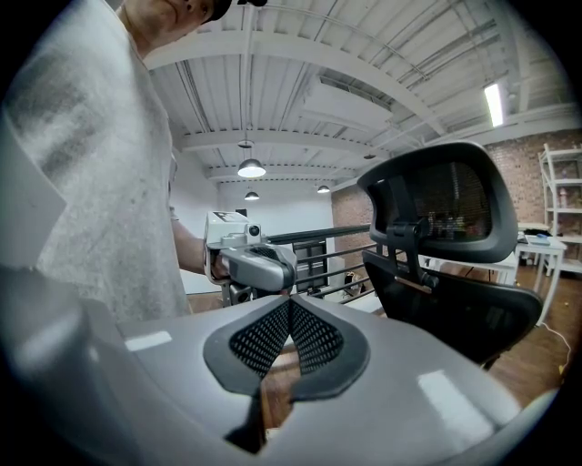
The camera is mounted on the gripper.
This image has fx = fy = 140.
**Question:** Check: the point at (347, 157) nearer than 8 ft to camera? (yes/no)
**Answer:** no

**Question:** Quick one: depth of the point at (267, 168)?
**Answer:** 14.5 ft

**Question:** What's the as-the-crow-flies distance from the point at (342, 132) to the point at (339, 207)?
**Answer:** 13.9 ft

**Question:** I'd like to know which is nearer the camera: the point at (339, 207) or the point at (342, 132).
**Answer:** the point at (342, 132)

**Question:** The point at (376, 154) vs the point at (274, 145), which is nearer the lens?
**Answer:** the point at (274, 145)

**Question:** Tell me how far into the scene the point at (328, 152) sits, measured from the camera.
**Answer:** 12.3 ft

